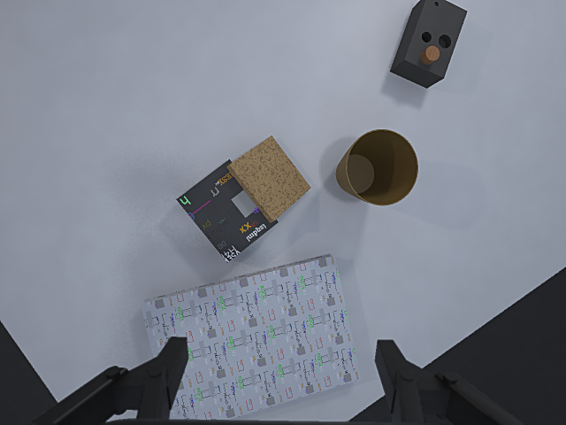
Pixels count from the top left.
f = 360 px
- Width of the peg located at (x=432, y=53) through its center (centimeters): 1.9
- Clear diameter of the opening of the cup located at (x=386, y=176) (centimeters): 8.3
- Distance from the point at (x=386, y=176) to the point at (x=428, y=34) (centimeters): 19.1
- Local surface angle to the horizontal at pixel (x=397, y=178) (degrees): 80
